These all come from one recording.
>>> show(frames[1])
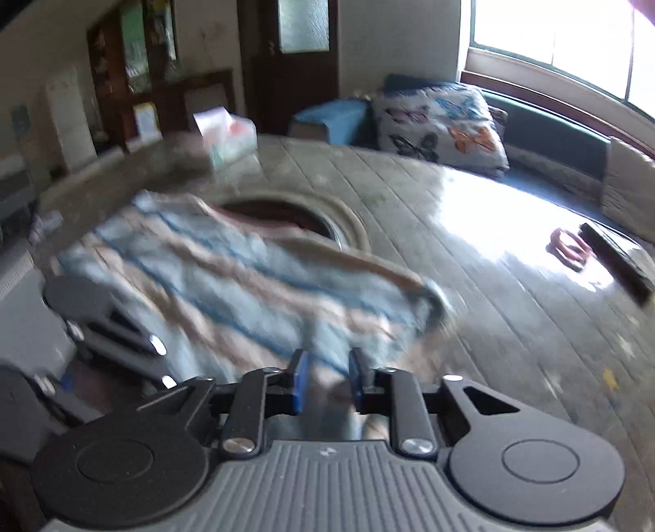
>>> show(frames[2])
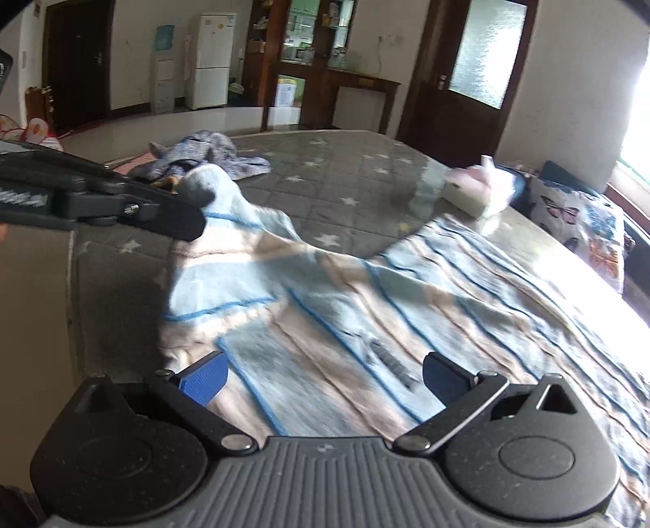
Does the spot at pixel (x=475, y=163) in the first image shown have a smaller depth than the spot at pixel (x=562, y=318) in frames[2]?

No

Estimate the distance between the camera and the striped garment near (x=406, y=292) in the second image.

Roughly 24.5 cm

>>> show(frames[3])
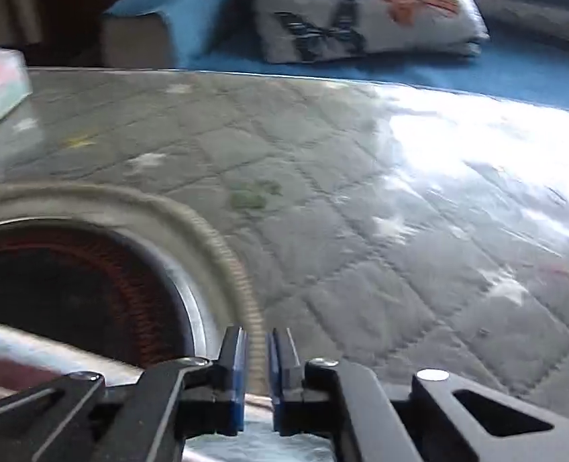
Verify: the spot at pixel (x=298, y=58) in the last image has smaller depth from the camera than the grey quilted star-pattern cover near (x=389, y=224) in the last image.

No

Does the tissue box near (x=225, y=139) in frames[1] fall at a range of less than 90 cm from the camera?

Yes

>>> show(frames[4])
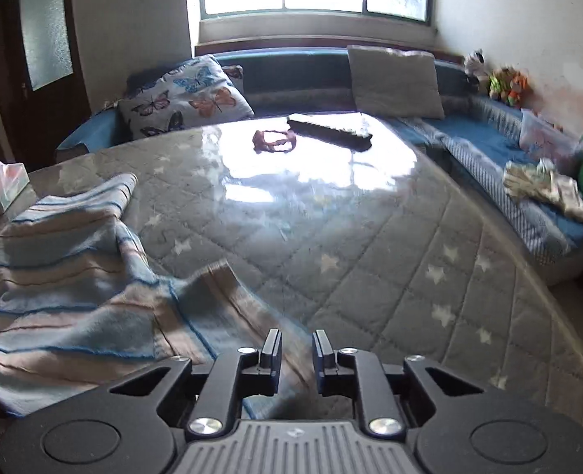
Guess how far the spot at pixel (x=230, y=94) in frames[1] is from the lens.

Roughly 213.6 cm

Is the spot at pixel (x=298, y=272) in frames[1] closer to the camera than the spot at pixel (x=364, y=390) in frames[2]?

No

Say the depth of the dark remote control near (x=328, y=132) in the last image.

Roughly 51.4 cm

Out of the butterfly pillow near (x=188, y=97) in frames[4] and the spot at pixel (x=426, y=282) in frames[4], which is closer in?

The spot at pixel (x=426, y=282) in frames[4]

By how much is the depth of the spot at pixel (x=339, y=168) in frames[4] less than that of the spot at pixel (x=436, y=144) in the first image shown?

79.3 cm

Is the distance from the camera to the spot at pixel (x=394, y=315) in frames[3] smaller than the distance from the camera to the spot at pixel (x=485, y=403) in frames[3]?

No

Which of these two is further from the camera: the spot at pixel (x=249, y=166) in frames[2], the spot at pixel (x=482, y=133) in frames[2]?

The spot at pixel (x=482, y=133) in frames[2]

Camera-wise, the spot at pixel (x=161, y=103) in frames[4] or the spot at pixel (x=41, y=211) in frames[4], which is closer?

The spot at pixel (x=41, y=211) in frames[4]

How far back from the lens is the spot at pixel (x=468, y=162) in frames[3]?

Roughly 34.4 cm

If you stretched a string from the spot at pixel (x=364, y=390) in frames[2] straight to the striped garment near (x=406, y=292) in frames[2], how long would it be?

Roughly 10.2 cm

